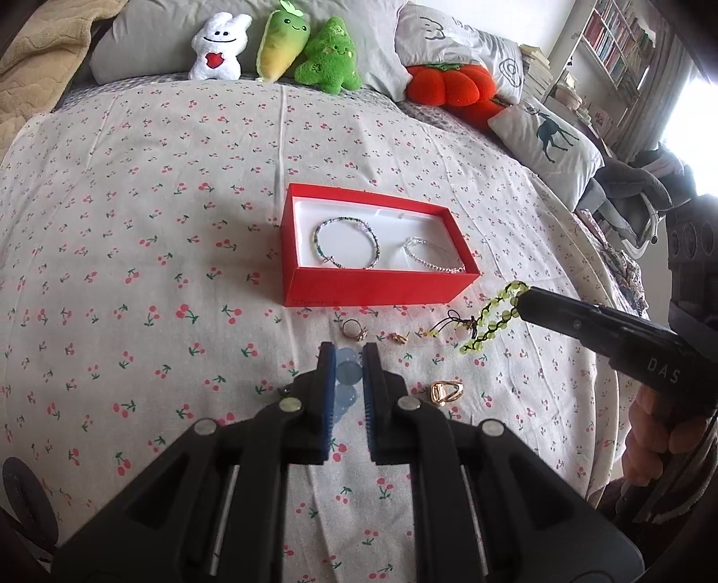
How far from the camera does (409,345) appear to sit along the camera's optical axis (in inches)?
9.43

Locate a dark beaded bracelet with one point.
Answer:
(346, 245)

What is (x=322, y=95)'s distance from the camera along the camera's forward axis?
0.42 metres

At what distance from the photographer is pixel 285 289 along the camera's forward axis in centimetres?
22.1

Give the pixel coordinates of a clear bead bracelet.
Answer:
(433, 256)

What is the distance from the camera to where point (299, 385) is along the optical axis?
9.6cm

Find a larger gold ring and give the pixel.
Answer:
(444,391)

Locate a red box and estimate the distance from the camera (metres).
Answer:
(382, 287), 0.227 metres

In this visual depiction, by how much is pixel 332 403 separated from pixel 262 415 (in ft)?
0.08

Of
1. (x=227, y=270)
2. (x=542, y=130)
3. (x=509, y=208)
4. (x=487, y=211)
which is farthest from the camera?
(x=542, y=130)

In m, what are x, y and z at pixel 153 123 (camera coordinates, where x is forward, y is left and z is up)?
(0.272, 0.277, 0.227)

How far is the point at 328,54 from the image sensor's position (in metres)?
0.45

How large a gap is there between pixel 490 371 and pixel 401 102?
0.81 meters

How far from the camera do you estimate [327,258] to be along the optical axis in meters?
0.22

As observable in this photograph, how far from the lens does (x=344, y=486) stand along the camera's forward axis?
0.496ft

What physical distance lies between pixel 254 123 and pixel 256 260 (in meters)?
0.24

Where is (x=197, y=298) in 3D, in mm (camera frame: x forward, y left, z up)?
(193, 117, -12)

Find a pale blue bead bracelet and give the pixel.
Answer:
[348,375]

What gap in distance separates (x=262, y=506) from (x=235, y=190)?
0.954 ft

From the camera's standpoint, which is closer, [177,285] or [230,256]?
[177,285]

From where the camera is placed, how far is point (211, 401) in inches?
6.23

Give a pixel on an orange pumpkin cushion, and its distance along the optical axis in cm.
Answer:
[453,90], 64.1 cm

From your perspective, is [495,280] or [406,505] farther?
[495,280]
